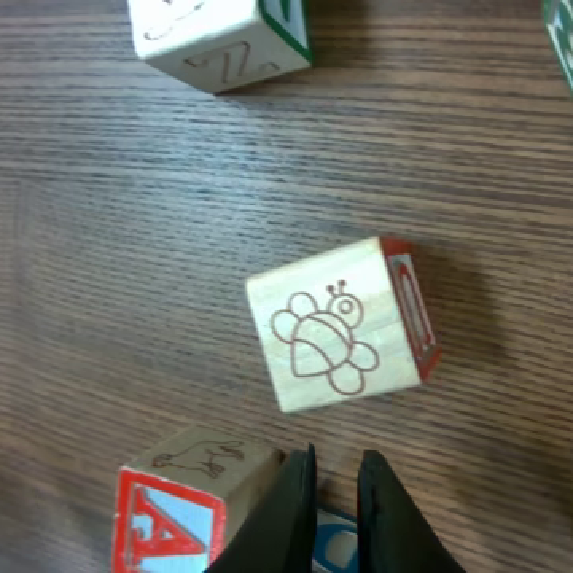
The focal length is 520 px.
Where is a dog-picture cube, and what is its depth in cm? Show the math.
Location: (222, 45)
Edges: (136, 46), (309, 46)
Span in the image = 309 - 136 = 173 px
Real span ~ 3.9 cm
Depth = focal length * real span / span in the image = 520 * 3.9 / 173 = 11.7 cm
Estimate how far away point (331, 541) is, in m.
0.124
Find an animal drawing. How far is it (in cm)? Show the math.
Location: (198, 459)
Edges: (153, 459), (242, 459)
Span in the image = 242 - 153 = 89 px
Real span ~ 2.2 cm
Depth = focal length * real span / span in the image = 520 * 2.2 / 89 = 12.9 cm
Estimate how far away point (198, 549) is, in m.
0.116
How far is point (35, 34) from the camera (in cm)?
15.6
